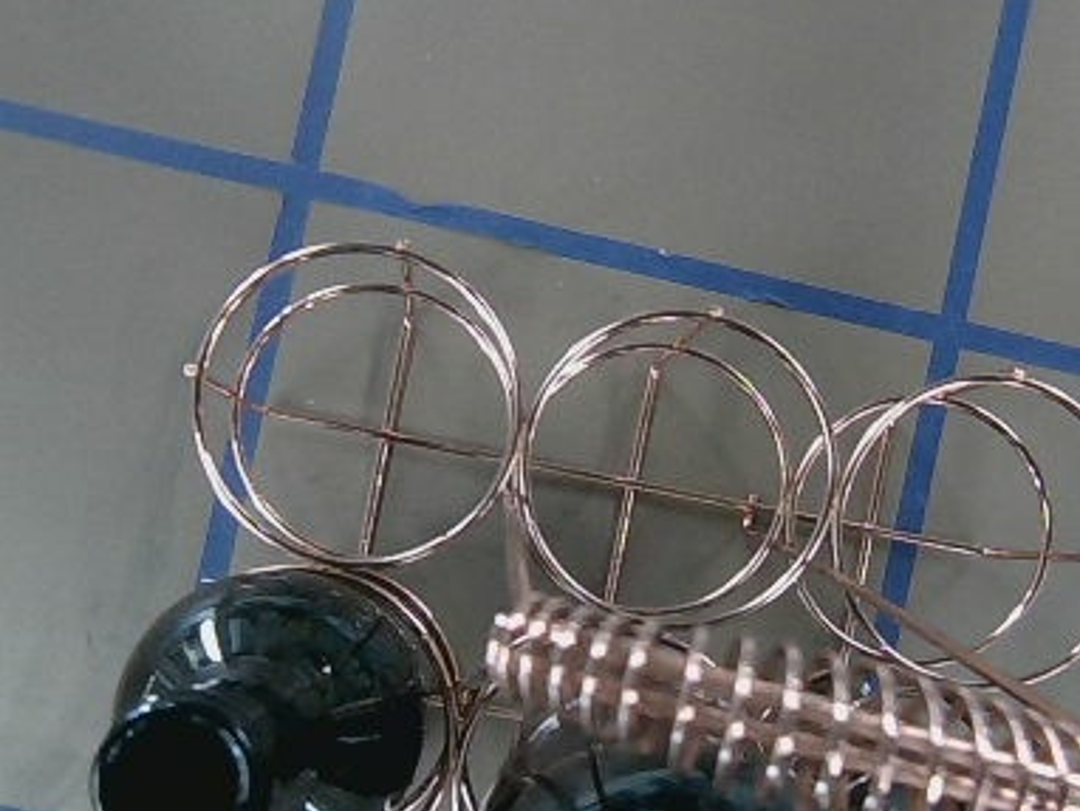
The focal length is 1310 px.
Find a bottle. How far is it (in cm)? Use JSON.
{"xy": [267, 733], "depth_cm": 21.7}
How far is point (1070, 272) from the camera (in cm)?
47.5
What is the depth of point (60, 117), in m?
0.447
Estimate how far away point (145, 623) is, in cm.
45.3
